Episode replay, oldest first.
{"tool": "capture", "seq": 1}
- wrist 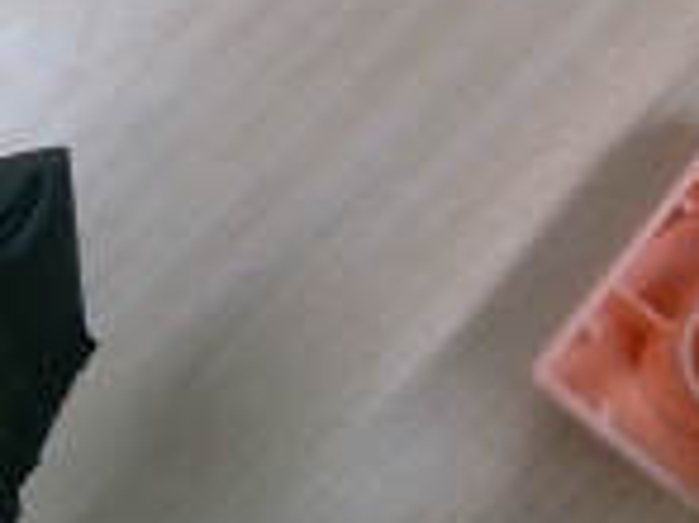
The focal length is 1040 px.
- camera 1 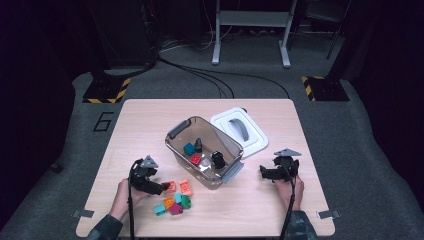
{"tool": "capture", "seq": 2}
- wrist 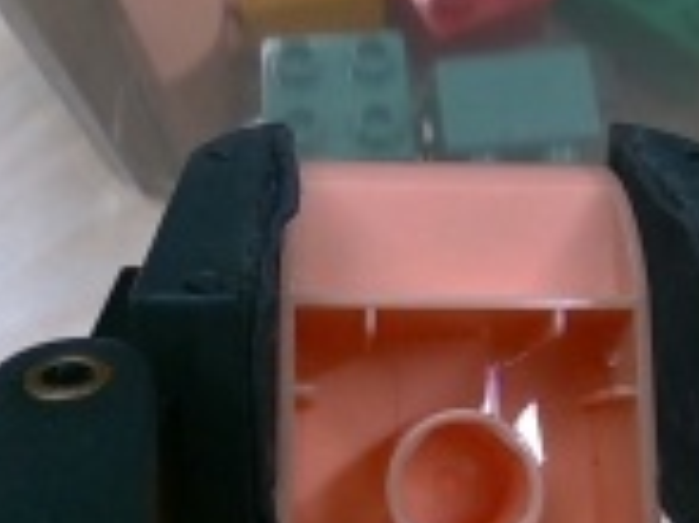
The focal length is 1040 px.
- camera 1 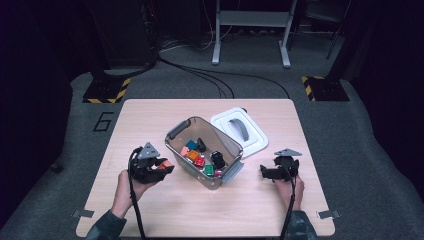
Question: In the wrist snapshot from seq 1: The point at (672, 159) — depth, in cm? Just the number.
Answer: 12.9

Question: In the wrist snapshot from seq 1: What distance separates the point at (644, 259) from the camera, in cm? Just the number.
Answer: 11.3

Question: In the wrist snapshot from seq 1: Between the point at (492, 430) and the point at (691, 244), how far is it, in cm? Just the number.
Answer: 3.1

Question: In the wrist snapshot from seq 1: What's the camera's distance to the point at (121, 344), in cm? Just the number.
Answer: 12.2

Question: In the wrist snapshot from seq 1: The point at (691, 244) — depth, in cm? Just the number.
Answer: 11.6

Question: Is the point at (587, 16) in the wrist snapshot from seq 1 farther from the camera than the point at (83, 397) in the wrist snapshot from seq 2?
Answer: Yes

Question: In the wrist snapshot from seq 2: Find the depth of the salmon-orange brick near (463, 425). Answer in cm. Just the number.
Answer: 9.0

